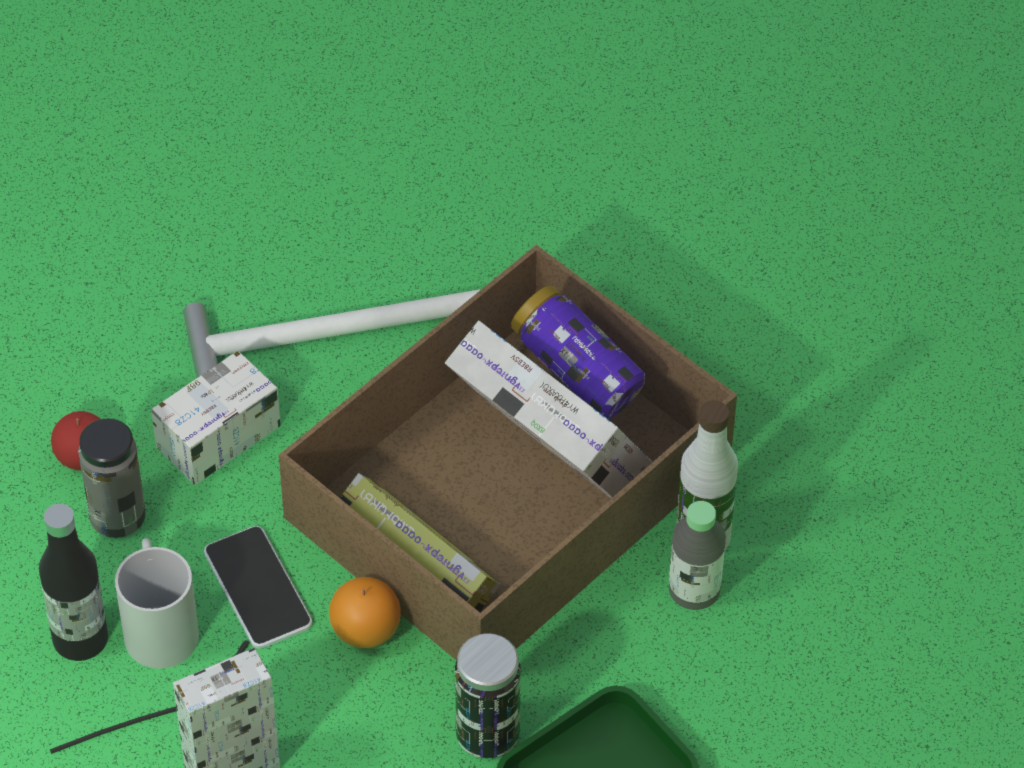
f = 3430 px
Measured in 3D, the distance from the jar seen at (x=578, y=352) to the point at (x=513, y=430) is 0.16 m.
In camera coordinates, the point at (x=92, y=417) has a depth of 3.77 m.
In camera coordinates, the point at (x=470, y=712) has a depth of 3.51 m.
